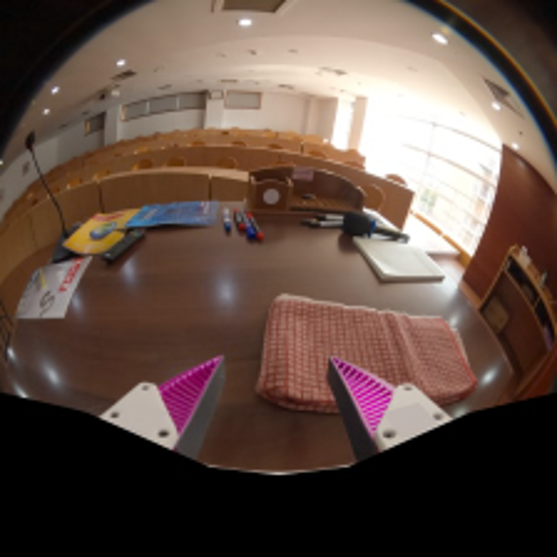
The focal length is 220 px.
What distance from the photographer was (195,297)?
1.136 feet

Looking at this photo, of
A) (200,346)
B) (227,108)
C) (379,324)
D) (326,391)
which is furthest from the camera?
(227,108)

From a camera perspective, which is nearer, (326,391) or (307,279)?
(326,391)

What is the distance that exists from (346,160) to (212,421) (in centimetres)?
435.5

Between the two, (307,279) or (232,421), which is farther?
(307,279)

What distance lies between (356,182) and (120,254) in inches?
108.14

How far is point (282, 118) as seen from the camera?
5605 mm

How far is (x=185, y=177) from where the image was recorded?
1805 mm

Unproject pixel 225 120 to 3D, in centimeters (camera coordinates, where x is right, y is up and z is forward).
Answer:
(-165.9, 484.5, 525.2)

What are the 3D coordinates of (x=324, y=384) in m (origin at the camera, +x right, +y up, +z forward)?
(0.054, -0.127, 0.233)

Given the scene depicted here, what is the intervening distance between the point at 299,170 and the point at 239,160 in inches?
102.30

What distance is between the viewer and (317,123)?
586.6 cm

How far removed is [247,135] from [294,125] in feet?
11.29

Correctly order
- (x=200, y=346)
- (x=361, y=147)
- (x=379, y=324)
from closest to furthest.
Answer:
1. (x=200, y=346)
2. (x=379, y=324)
3. (x=361, y=147)

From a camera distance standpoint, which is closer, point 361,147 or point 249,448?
point 249,448

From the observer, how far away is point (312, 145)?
347.0 cm

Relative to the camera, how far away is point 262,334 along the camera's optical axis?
307 mm

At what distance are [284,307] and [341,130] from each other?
682.0cm

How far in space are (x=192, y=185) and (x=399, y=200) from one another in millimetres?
2315

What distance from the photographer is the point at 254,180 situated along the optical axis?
26.08 inches

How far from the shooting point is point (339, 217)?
2.254 feet

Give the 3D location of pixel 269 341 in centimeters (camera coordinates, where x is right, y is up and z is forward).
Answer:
(-1.2, -8.4, 27.6)

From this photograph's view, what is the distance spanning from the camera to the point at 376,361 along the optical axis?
0.869 ft
